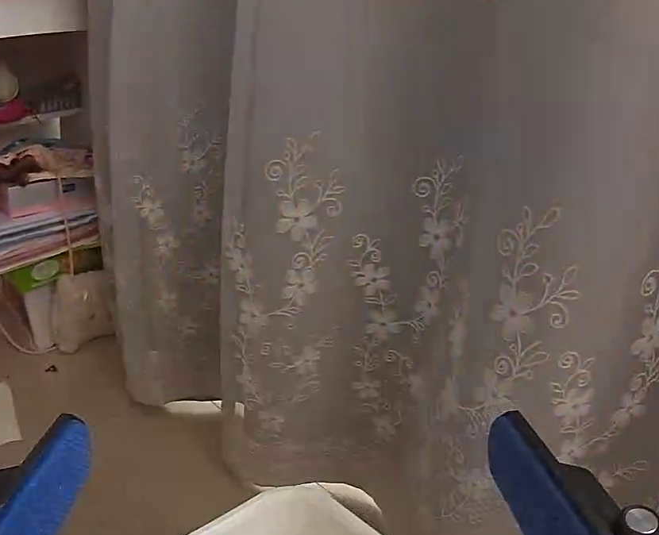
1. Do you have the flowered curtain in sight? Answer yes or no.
yes
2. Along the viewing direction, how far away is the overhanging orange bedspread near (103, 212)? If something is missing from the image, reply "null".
null
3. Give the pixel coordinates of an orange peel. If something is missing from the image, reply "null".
null
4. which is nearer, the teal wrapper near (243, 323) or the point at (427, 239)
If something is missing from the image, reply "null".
null
